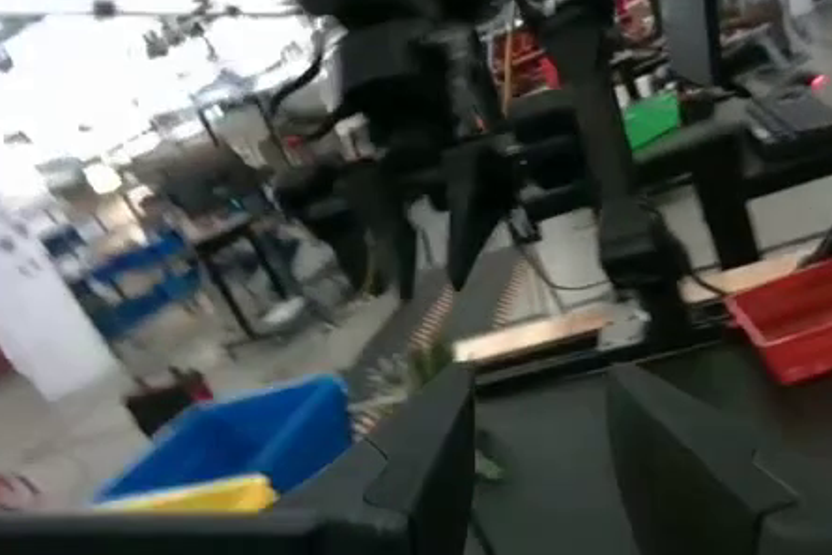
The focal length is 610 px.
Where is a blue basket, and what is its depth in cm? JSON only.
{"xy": [230, 445], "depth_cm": 47.8}
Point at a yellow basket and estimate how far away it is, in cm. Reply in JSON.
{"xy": [234, 494], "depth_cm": 33.4}
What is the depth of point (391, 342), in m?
3.503
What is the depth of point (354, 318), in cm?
419.4
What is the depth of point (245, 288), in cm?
471.4
